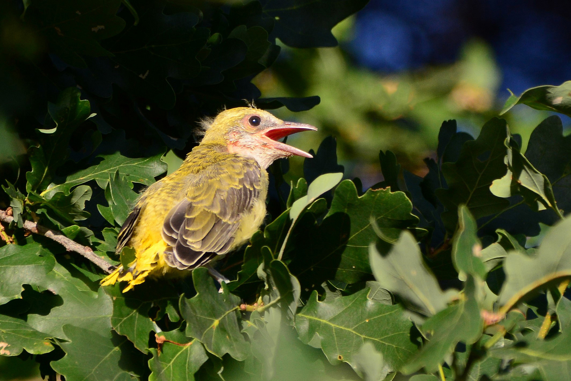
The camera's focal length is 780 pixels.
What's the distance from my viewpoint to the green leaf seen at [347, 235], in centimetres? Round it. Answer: 50
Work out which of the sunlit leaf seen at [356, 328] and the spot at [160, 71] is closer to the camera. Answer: sunlit leaf seen at [356, 328]
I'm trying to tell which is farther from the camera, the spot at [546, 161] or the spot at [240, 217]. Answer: spot at [240, 217]
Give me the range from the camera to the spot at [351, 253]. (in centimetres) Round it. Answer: 50
